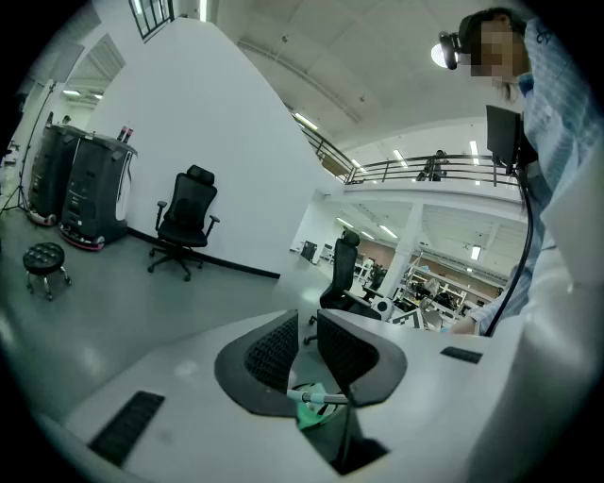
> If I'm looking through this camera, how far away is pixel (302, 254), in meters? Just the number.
5.57
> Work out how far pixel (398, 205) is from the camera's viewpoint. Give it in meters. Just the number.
2.98
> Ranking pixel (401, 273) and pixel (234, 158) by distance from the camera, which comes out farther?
pixel (401, 273)
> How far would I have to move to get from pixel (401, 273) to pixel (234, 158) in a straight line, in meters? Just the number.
3.33
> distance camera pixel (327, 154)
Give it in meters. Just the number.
3.90
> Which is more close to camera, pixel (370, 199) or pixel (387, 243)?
pixel (370, 199)
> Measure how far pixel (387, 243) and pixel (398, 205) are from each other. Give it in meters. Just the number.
2.54
